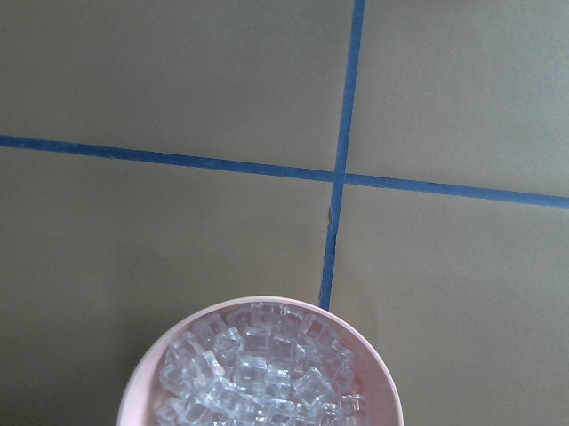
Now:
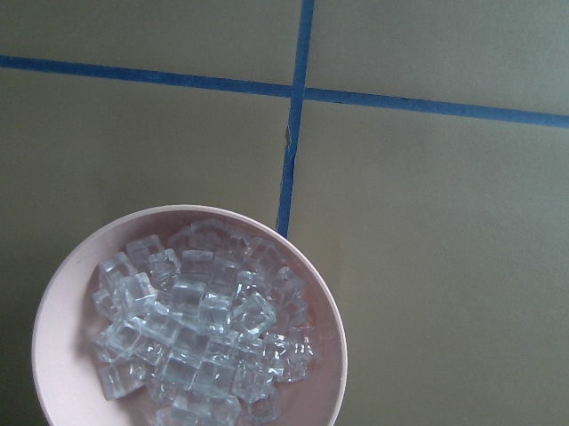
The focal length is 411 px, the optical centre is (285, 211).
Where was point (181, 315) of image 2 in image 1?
[245, 390]
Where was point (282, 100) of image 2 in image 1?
[324, 184]
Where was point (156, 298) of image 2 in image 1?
[223, 375]
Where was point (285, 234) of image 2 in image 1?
[328, 305]
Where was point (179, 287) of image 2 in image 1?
[244, 365]
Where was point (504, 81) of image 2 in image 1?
[517, 168]
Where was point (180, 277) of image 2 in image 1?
[242, 354]
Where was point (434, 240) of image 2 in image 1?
[460, 309]
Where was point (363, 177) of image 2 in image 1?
[397, 253]
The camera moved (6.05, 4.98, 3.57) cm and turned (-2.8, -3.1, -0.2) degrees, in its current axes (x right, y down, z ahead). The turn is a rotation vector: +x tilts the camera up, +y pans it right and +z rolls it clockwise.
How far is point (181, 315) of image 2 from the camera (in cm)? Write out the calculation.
In image 1: (245, 390)
Lens distortion: small
With the camera's turn undone = (245, 390) rotated by (2.8, 3.1, 0.2) degrees = (267, 366)
Shift in x = 267 - 181 = 86 px
Pixels from centre = 267 - 285 = -18 px
Depth = (focal length * move right - pixels from centre * move ahead) / shift = (411 * 6.05 - (-18) * 3.57) / 86 = (2486.55 - (-64.26)) / 86 = 2550.81 / 86 = 29.7 cm
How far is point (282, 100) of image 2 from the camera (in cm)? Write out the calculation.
In image 1: (324, 184)
Lens distortion: small
With the camera's turn undone = (324, 184) rotated by (2.8, 3.1, 0.2) degrees = (347, 164)
Shift in x = 347 - 282 = 65 px
Pixels from centre = 347 - 285 = 62 px
Depth = (focal length * move right - pixels from centre * move ahead) / shift = (411 * 6.05 - 62 * 3.57) / 65 = (2486.55 - 221.34) / 65 = 2265.21 / 65 = 34.8 cm
